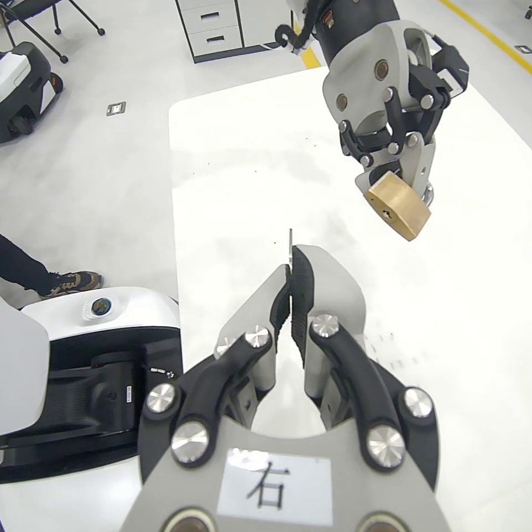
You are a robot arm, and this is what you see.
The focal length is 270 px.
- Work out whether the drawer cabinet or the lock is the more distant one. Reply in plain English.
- The drawer cabinet is further away.
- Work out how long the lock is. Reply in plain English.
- Roughly 1.8in at its longest.
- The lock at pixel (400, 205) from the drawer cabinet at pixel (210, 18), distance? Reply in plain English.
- roughly 89.3in
